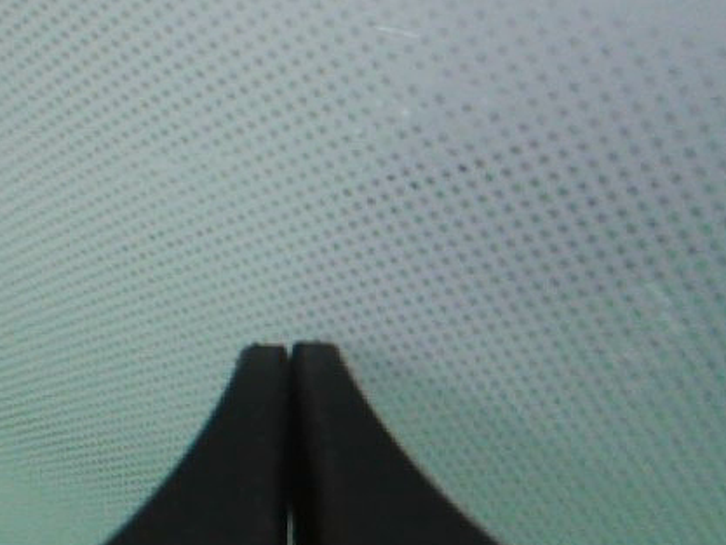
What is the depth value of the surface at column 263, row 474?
0.086 metres
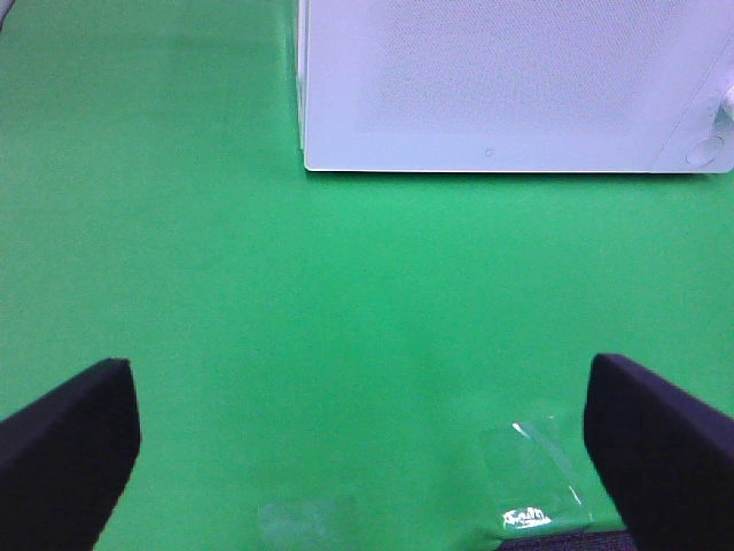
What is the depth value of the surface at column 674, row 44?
0.413 metres
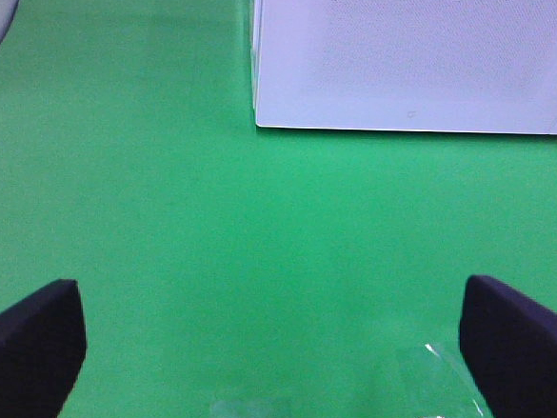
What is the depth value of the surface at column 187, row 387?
0.337 metres
